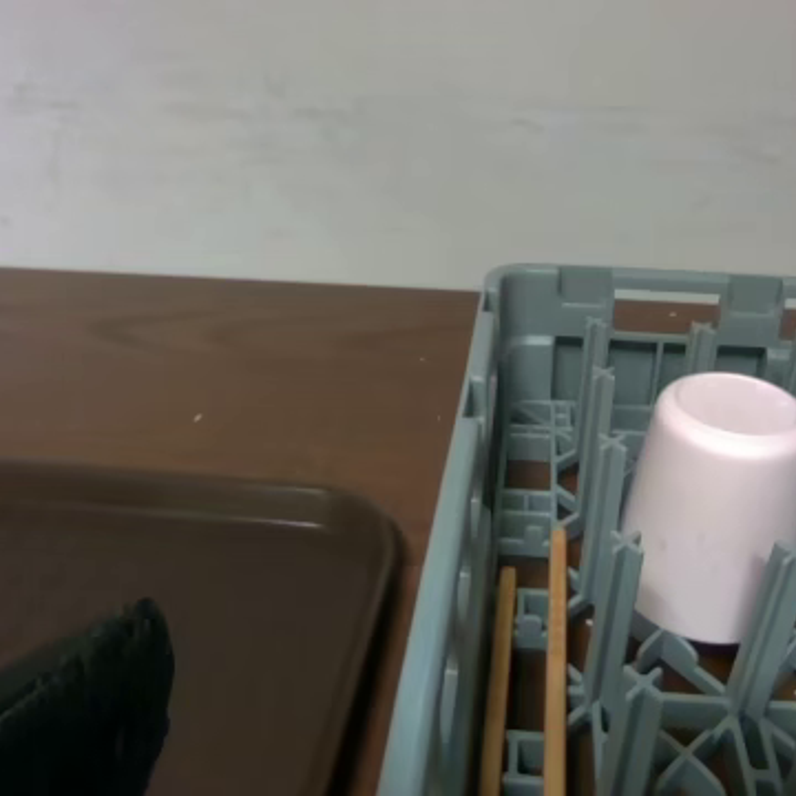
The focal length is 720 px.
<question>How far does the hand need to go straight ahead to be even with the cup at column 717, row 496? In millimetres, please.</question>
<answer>136 millimetres</answer>
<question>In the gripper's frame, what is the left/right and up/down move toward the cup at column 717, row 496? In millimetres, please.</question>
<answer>right by 72 millimetres, then down by 61 millimetres</answer>
